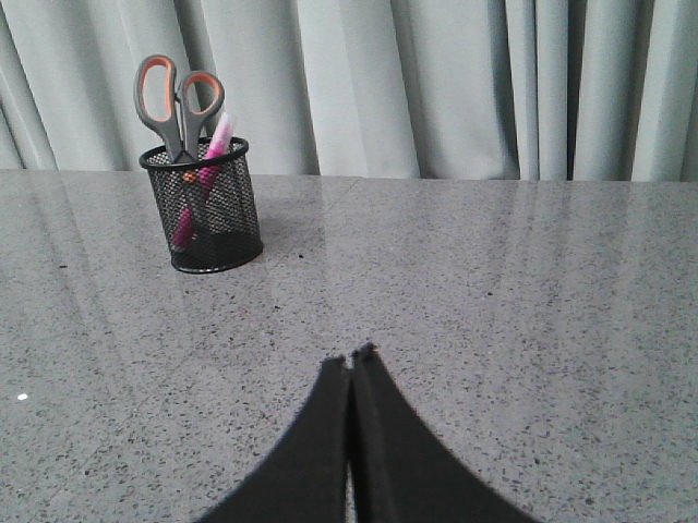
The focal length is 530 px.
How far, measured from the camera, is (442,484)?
0.067 metres

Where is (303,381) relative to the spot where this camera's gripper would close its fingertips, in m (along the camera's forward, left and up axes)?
(0.197, 0.030, -0.045)

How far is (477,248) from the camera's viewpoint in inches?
18.00

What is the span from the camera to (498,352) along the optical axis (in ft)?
1.067

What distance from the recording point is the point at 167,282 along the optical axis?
17.63 inches

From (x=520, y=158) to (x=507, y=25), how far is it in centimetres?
14.2

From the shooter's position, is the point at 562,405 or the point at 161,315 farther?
the point at 161,315

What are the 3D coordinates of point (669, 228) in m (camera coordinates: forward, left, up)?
(0.458, -0.268, 0.019)

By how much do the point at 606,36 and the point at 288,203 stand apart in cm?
36.8

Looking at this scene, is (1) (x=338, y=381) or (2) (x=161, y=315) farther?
(2) (x=161, y=315)

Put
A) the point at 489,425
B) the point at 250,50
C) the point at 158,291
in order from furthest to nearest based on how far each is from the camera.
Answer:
the point at 250,50 → the point at 158,291 → the point at 489,425

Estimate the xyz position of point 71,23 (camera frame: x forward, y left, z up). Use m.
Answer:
(0.719, 0.376, 0.303)

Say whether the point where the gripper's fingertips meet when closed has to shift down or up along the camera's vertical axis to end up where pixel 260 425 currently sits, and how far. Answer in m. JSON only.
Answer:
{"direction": "down", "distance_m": 0.062}

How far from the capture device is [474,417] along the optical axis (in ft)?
0.913

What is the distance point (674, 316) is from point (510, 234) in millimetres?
158

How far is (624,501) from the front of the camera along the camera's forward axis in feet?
0.745

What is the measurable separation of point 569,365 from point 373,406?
0.254 meters

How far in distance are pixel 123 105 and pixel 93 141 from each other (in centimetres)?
6.8

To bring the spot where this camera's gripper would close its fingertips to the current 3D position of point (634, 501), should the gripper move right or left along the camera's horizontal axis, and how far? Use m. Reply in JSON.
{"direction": "right", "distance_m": 0.118}

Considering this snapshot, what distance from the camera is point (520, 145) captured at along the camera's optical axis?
60.3 cm

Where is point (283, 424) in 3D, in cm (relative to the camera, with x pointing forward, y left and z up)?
(28.5, 3.7, -9.3)

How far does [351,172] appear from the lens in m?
0.668

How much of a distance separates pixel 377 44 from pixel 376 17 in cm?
2.6

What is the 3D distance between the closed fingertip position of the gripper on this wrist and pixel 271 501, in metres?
0.054

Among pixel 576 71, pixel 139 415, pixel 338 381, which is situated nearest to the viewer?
pixel 338 381

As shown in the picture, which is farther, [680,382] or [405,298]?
[405,298]

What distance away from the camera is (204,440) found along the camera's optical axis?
280 mm
